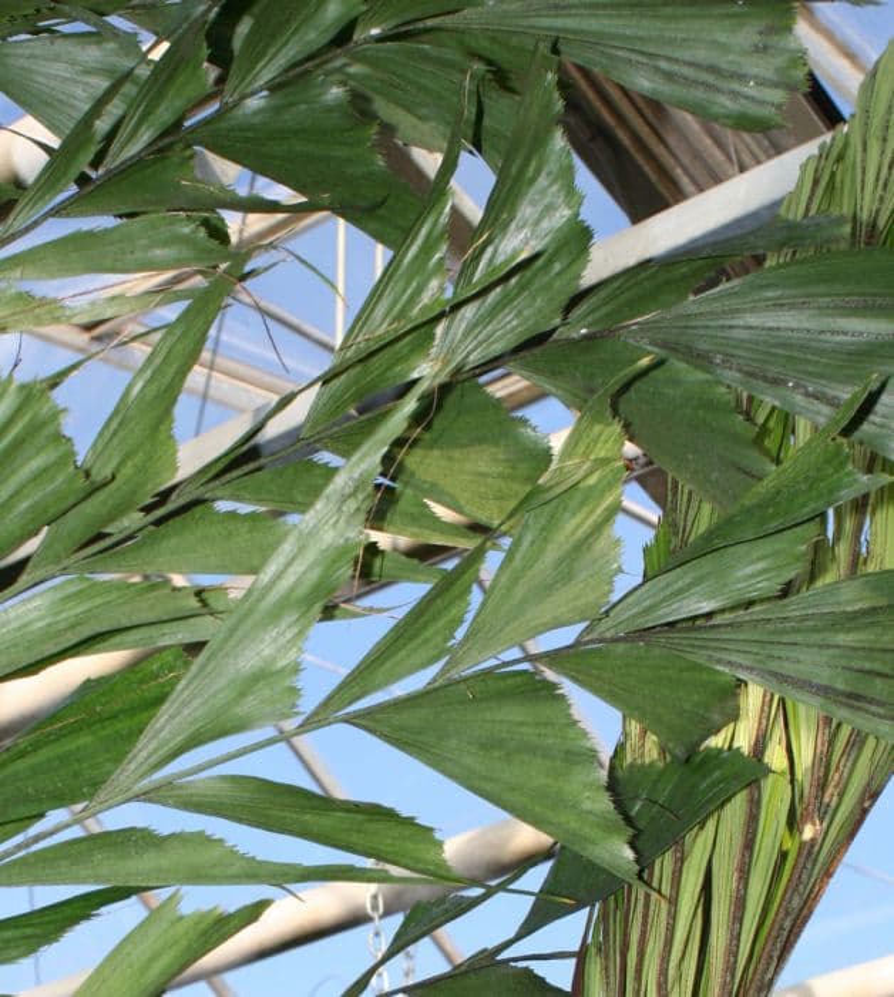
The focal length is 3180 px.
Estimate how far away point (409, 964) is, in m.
3.739
